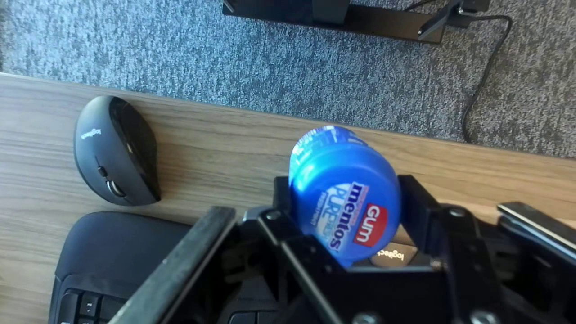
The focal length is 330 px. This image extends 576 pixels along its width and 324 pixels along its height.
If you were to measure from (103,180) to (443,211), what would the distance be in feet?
0.898

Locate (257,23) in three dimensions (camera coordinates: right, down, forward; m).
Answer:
(-0.091, -0.418, 0.999)

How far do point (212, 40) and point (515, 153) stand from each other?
92.9 centimetres

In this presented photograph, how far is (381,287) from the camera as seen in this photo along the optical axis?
88 millimetres

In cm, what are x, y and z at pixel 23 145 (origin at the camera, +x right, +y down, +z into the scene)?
(-26.0, -1.6, 32.5)

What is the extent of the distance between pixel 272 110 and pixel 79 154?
778 millimetres

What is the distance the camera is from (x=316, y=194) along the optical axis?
0.146 meters

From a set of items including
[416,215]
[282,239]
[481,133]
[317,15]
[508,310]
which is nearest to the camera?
[508,310]

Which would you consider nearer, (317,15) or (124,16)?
(317,15)

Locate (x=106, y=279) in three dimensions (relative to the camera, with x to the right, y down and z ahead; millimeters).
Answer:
(-167, 109, 307)

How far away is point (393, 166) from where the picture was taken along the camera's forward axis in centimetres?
29.2

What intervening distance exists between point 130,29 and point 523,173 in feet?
3.658

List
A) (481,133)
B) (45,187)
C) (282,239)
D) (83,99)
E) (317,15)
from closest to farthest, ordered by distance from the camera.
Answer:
(282,239), (83,99), (45,187), (317,15), (481,133)

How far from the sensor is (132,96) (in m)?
0.308

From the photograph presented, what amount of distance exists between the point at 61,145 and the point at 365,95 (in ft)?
2.753

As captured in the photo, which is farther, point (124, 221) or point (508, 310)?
point (124, 221)

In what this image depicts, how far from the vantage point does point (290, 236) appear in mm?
105

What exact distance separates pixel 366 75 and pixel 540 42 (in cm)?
48.2

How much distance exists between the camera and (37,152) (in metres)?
0.325

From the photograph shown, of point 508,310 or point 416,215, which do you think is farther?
point 416,215

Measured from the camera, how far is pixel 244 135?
0.303 m

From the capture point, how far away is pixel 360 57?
3.232ft

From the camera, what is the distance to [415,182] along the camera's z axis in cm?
15.3
